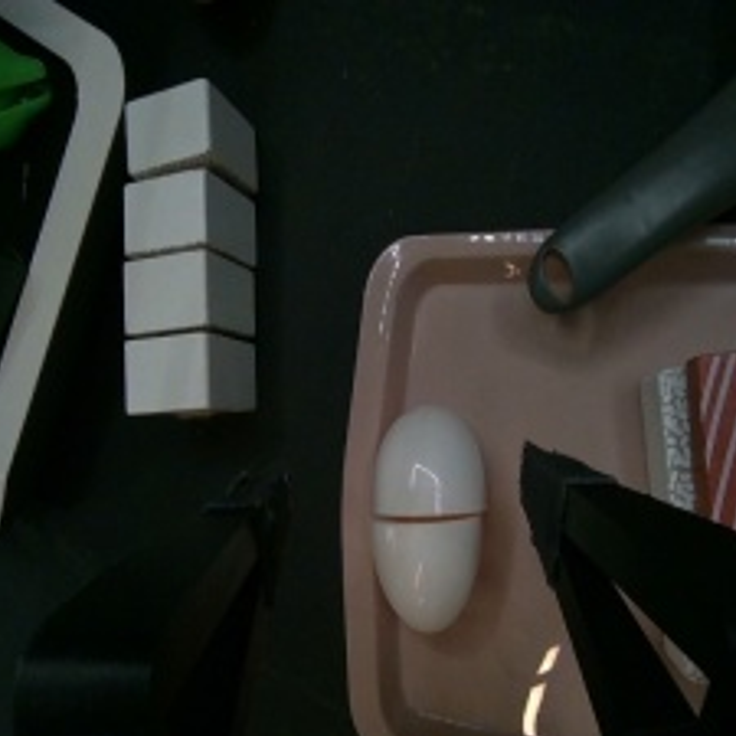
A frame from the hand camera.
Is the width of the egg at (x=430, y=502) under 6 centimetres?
Yes.
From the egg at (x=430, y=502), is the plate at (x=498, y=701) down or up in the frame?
Down.
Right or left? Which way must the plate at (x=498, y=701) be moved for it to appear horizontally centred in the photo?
Left.
